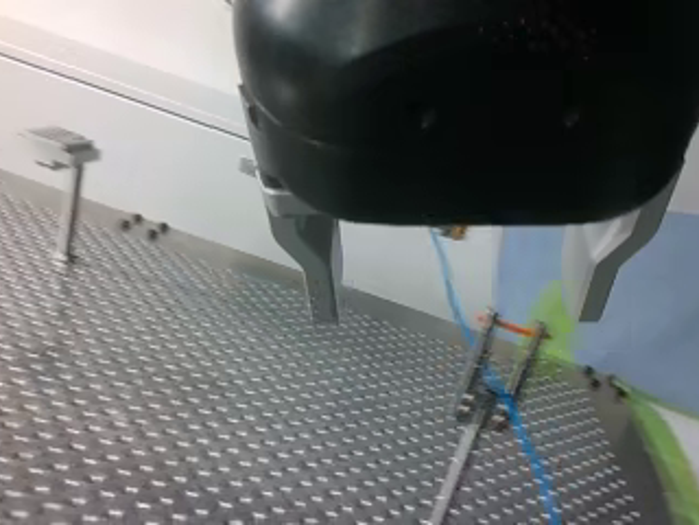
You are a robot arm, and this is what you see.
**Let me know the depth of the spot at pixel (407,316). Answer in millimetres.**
about 731 mm

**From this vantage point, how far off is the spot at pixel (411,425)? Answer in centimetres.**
about 52.5 cm

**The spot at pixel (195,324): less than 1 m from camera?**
yes

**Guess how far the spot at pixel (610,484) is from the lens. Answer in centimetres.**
about 52.6 cm

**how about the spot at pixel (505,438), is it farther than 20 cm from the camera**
yes

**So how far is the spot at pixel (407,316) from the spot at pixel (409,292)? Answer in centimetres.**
about 39.4 cm

